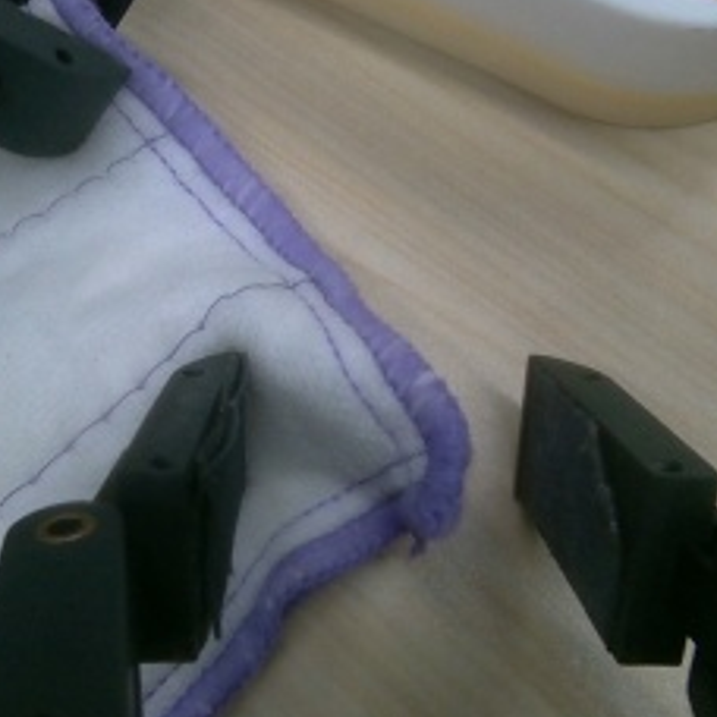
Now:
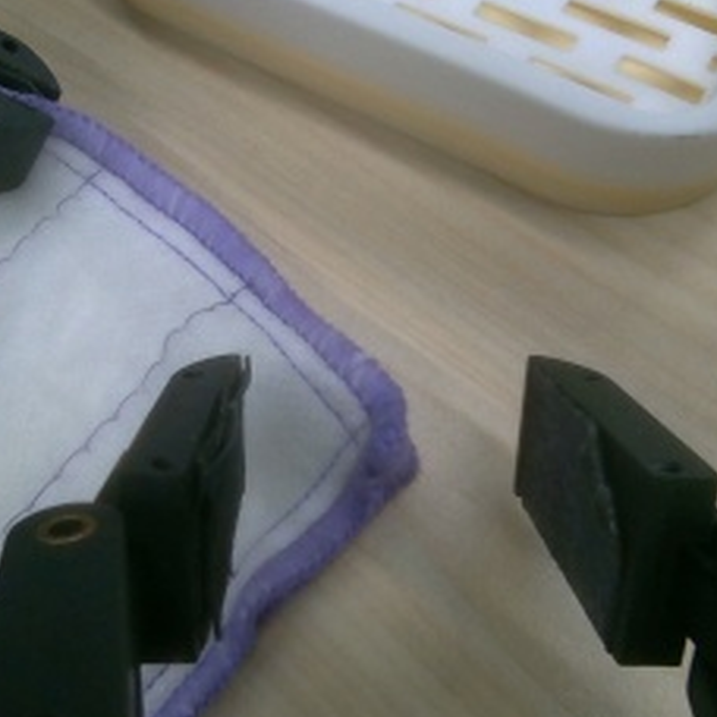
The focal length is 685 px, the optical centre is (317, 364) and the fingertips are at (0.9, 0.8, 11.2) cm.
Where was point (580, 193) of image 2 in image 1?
[607, 103]
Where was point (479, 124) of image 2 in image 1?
[503, 24]
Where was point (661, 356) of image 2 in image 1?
[693, 278]
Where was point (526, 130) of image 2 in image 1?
[555, 28]
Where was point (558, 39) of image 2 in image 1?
out of view
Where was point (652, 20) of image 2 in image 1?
out of view
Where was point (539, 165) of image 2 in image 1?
[565, 70]
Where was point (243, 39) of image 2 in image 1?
out of view
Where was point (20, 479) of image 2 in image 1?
[24, 446]
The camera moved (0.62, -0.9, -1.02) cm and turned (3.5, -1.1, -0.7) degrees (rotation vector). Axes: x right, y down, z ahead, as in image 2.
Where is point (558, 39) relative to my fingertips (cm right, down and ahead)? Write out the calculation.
Same point in image 1: out of view, so can't triangulate
Depth: about 13.8 cm
Right of the camera = (x - centre x) * depth / focal length = (558 - 317) * 13.8 / 685 = 4.9 cm
Down from the camera = (y - centre y) * depth / focal length = (39 - 364) * 13.8 / 685 = -6.5 cm
From the fingertips = (right, down, depth) - fingertips = (4.9, -6.5, 13.8) - (0.9, 0.8, 11.2) = (4.0, -7.3, 2.6) cm
Would the fingertips close on that exact spot? no
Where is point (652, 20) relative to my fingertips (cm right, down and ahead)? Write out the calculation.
Same point in image 1: out of view, so can't triangulate
Depth: about 13.7 cm
Right of the camera: about 6.8 cm
Down from the camera: about -7.0 cm
From the fingertips = (right, down, depth) - fingertips = (6.8, -7.0, 13.7) - (0.9, 0.8, 11.2) = (5.9, -7.8, 2.5) cm
Would the fingertips close on that exact spot? no
